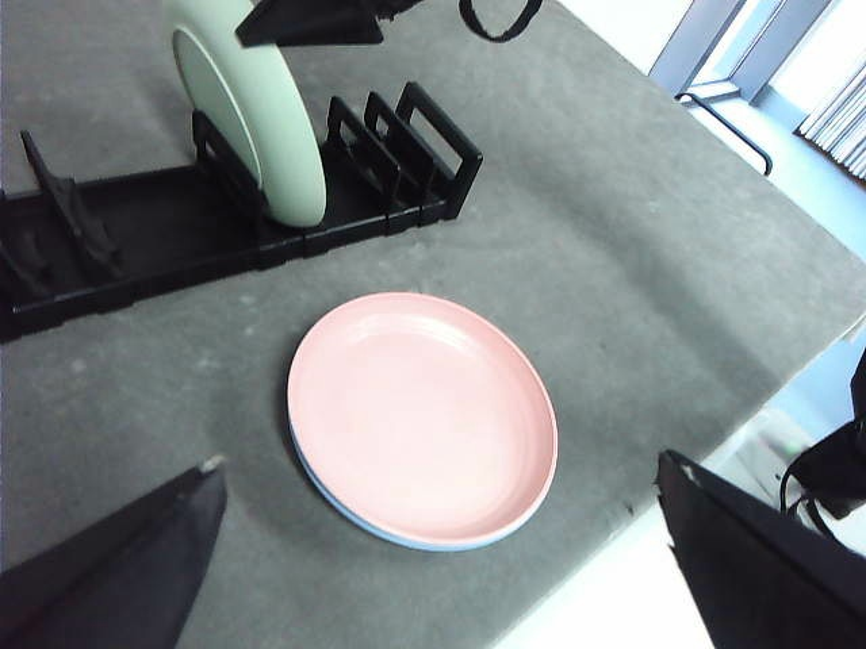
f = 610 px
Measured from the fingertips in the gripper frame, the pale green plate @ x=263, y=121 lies 11 cm left, 6 cm up and 30 cm forward.
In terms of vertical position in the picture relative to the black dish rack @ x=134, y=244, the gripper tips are further down.
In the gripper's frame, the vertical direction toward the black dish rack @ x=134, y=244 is down.
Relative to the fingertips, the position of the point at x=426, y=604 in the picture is lower.
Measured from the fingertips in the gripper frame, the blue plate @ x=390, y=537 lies 3 cm left, 18 cm down and 20 cm forward.
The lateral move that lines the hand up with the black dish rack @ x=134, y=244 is 24 cm left.
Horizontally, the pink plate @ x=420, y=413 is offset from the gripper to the left.
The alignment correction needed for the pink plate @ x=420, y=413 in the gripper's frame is 2 cm left and 15 cm down.
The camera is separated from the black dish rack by 48 cm.
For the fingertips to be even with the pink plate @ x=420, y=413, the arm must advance 31 cm.
